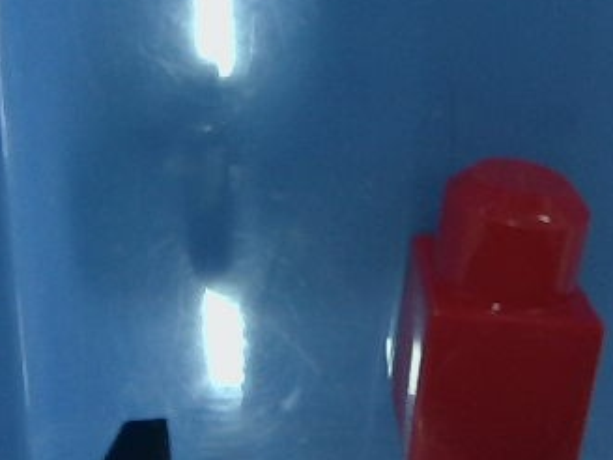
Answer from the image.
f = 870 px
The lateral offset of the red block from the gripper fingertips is 0.012 m right.
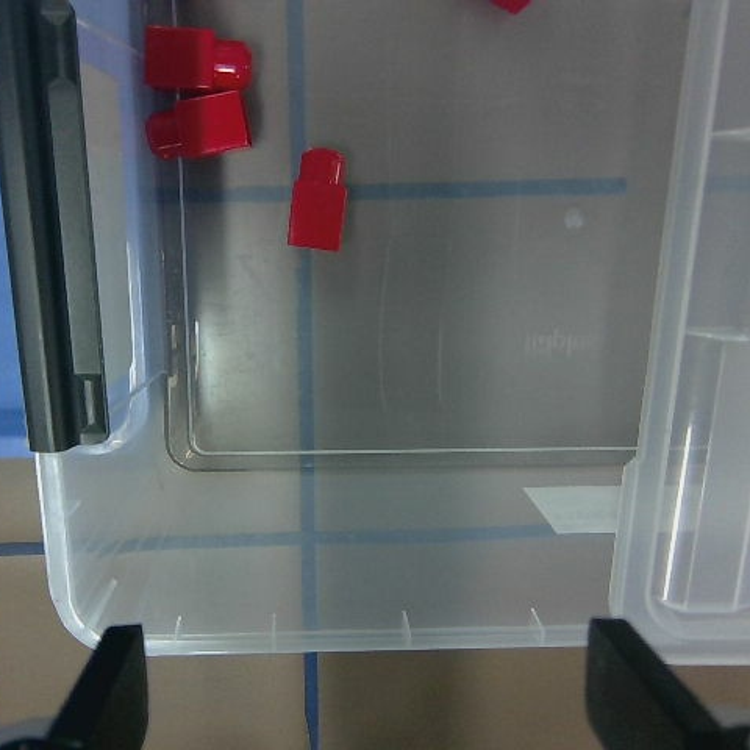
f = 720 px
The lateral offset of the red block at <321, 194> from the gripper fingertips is 0.006 m left.
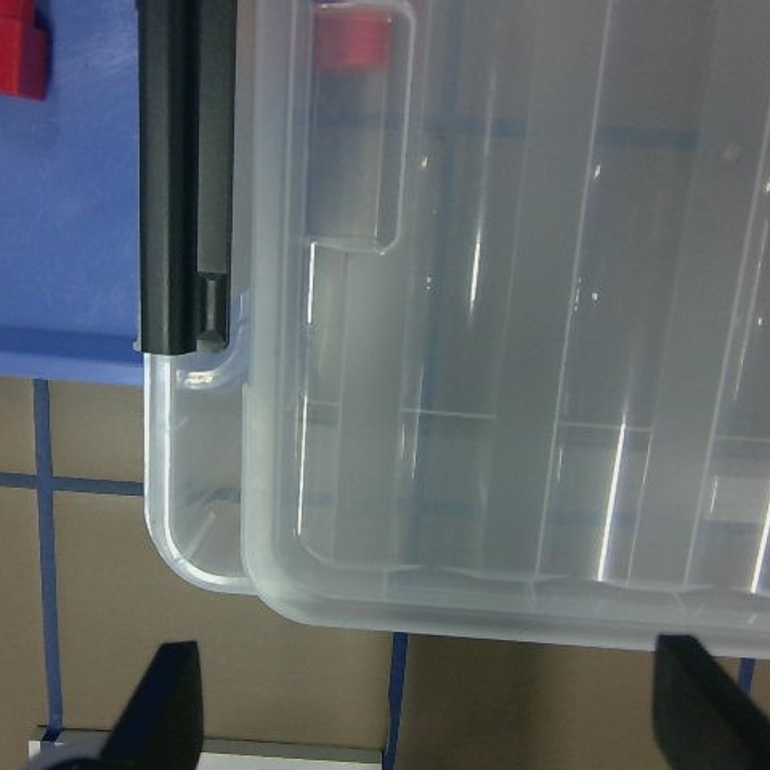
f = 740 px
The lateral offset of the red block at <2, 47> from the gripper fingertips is 0.207 m left.
